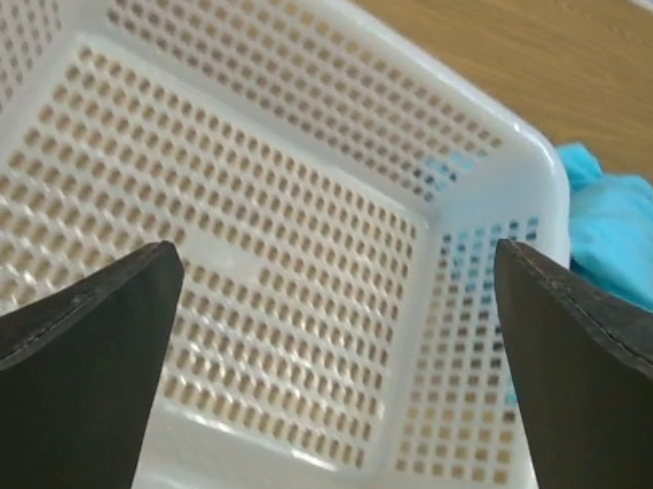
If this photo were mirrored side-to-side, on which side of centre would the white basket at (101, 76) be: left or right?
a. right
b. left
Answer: a.
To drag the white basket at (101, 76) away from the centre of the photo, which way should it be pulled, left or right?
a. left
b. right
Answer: a.
